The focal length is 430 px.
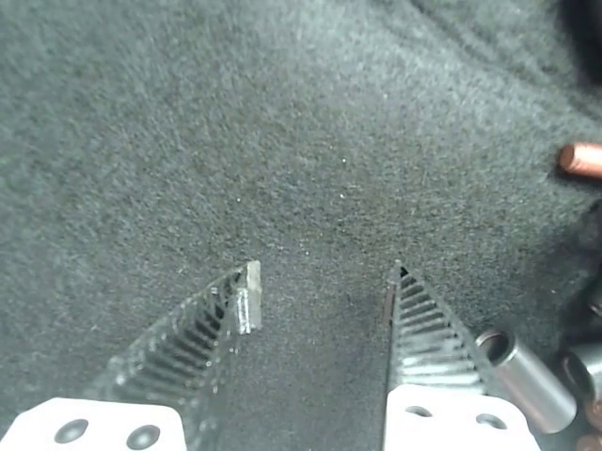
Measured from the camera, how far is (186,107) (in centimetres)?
13.5

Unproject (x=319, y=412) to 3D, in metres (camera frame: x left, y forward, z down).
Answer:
(-0.009, 0.144, 0.066)

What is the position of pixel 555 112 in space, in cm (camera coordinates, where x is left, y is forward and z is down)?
(-8.3, 13.5, -3.3)

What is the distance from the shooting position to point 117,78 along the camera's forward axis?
0.132 metres

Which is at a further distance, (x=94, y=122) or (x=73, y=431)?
(x=94, y=122)

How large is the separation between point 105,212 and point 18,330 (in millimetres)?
50

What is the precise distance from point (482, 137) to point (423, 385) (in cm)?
8.5

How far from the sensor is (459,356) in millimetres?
94

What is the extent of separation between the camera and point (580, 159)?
13.2 cm

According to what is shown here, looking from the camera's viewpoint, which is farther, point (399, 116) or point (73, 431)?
point (399, 116)

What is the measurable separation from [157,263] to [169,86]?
5.8 cm

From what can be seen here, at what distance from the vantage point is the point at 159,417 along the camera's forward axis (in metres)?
0.073

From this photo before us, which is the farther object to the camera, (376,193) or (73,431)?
(376,193)

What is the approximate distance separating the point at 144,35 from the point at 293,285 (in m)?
0.090

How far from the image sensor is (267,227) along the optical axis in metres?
0.143

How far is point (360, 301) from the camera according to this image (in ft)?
0.458

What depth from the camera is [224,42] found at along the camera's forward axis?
0.132 meters
